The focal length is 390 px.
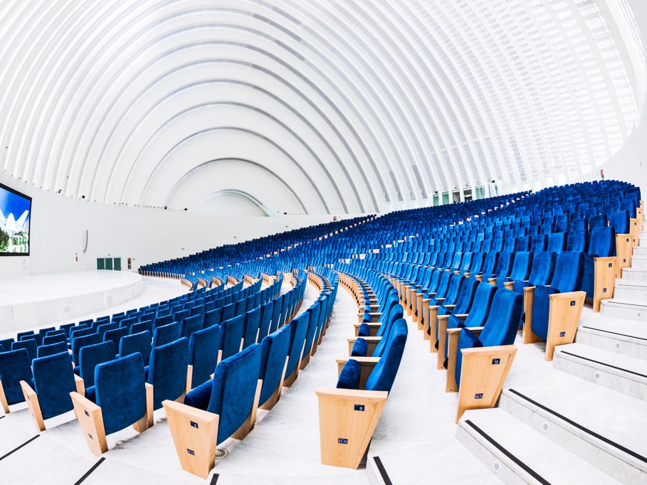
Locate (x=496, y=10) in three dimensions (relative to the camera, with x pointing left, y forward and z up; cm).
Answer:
(-600, 1369, 809)

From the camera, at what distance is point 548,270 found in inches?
133

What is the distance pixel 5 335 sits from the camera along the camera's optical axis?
19.2ft

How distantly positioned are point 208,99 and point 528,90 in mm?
16922

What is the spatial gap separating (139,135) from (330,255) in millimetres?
14618

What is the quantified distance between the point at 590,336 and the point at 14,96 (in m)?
13.7

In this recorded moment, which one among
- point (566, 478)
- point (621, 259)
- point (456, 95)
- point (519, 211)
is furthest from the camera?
point (456, 95)

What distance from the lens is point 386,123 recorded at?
21.7m

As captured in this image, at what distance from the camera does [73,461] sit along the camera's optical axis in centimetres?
180

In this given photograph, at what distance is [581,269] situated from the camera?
2.95 m

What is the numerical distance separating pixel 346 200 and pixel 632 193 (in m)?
21.1

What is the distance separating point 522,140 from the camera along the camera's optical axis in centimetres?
1699

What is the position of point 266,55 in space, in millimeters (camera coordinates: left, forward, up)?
(3321, 22358, 10826)

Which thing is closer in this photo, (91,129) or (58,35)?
(58,35)

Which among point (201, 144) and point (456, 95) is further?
point (201, 144)

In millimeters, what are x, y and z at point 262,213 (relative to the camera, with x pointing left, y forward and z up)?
(4494, 28154, 2107)

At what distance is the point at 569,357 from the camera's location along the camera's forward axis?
202cm

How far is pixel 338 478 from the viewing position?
1.53 meters

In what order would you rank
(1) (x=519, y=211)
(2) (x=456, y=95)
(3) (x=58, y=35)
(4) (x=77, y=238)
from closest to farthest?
(1) (x=519, y=211)
(3) (x=58, y=35)
(4) (x=77, y=238)
(2) (x=456, y=95)

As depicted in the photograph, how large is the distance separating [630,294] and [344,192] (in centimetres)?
2425

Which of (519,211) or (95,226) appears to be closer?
(519,211)

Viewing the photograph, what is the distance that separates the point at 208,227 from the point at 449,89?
14.8m

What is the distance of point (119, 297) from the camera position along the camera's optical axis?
8956 mm
